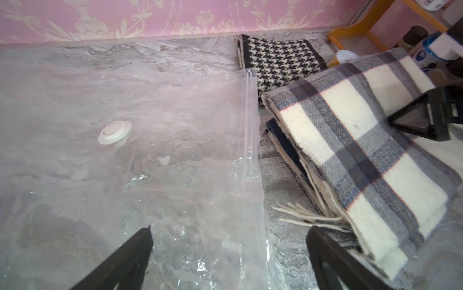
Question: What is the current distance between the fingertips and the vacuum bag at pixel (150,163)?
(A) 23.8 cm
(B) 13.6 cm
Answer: A

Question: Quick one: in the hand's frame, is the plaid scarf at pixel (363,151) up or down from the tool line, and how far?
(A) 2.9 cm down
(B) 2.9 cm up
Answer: A

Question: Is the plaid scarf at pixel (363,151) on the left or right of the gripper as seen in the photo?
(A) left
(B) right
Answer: B

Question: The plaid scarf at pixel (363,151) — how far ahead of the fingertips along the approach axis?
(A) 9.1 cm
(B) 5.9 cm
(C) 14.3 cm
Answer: C

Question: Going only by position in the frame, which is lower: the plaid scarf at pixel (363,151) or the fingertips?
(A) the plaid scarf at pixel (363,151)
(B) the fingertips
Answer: B

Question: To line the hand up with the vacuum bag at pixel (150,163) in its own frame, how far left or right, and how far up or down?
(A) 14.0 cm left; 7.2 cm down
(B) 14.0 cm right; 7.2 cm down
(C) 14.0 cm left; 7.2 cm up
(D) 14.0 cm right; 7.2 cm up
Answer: A

